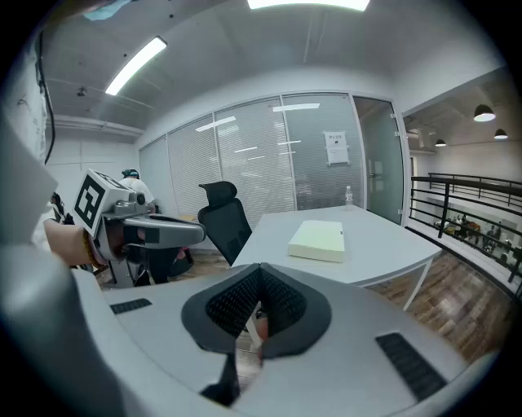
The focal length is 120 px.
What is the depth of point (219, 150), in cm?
178.9
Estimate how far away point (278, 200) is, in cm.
179.4
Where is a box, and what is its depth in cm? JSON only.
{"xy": [319, 240], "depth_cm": 52.0}
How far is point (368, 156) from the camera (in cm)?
157.7
